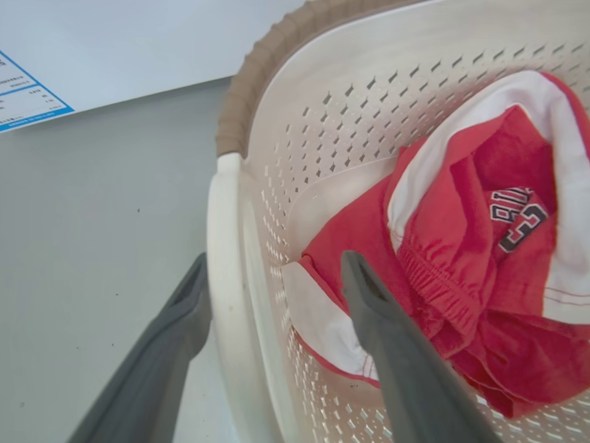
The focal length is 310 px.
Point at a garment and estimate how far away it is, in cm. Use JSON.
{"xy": [489, 234], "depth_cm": 17.4}
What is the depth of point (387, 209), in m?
0.20
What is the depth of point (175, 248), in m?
0.26
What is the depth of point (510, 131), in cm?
19.5
